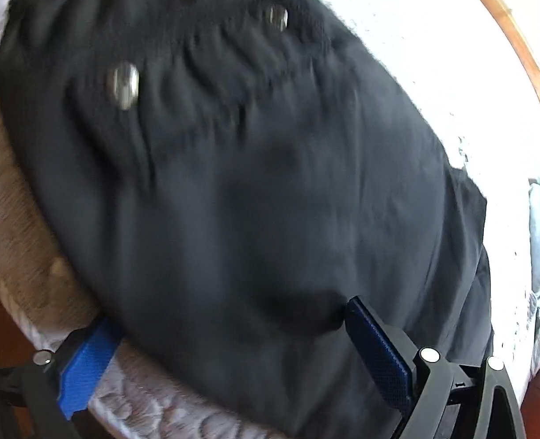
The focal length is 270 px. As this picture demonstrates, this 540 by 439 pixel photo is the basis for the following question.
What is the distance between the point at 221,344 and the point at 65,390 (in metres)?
0.06

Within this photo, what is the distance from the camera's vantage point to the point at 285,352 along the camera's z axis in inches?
4.40

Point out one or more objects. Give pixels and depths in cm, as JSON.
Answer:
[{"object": "black pants", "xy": [236, 185], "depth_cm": 11.0}]

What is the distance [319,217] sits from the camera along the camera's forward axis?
0.12m

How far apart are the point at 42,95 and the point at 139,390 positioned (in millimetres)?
135

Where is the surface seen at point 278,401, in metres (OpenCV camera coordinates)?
(0.007, 0.086, 0.110)

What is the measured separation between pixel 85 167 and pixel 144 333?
68mm

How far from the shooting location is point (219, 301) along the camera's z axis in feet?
0.33

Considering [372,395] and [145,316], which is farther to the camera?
[372,395]

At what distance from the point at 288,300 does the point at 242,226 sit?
0.121 ft

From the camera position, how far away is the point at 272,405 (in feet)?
0.36

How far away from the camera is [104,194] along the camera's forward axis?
8.6cm

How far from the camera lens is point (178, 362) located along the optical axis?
0.09 metres

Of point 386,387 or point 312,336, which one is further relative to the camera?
point 312,336

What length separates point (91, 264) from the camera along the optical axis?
82 mm

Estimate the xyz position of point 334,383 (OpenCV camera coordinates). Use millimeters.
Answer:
(36, 84, 122)

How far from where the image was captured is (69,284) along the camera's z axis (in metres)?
0.09
